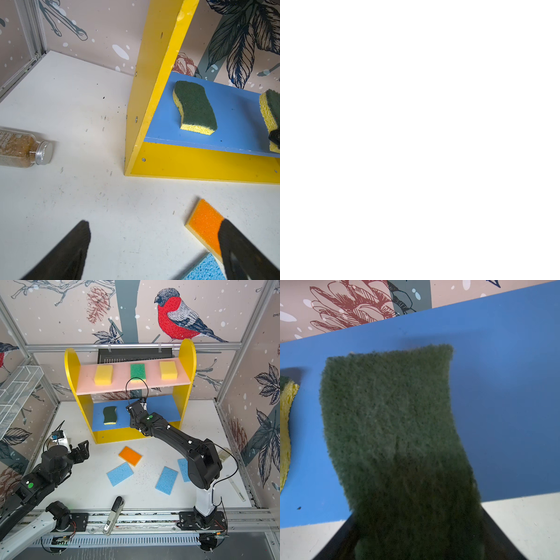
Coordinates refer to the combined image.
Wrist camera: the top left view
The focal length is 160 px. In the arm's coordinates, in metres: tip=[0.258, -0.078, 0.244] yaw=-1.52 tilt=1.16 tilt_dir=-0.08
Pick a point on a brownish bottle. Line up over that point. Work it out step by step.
Brownish bottle: pixel (7, 146)
Going straight down, the gripper lands at: (110, 257)
Gap right in the image ≈ -0.202 m
Gap up in the image ≈ 0.141 m
Image right, in the arm's axes = (cos(yaw), sin(yaw)) = (cos(-1.52), sin(-1.52)) = (0.051, -0.999)
Image up, in the arm's axes = (-sin(yaw), cos(yaw)) = (0.999, 0.051)
Move = gap right · image right + gap up · image up = -0.202 · (0.051, -0.999) + 0.141 · (0.999, 0.051) = (0.131, 0.209) m
Target = tip + move = (0.258, -0.078) + (0.131, 0.209) = (0.389, 0.131) m
Distance to move = √(0.131² + 0.209²) = 0.247 m
Lined up before the move (within 0.02 m)? 0.247 ≥ 0.02, so no
